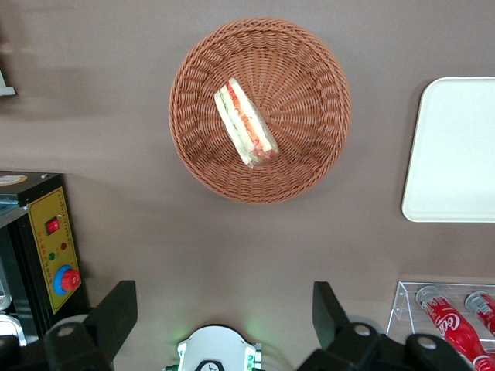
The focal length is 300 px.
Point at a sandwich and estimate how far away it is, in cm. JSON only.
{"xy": [244, 124], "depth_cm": 44.1}
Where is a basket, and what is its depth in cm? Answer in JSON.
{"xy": [310, 70], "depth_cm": 48.9}
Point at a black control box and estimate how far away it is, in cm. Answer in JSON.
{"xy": [46, 248], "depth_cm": 53.9}
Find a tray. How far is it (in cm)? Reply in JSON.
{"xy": [455, 146], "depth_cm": 53.6}
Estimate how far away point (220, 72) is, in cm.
50.0
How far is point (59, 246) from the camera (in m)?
0.574
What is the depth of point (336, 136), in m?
0.489
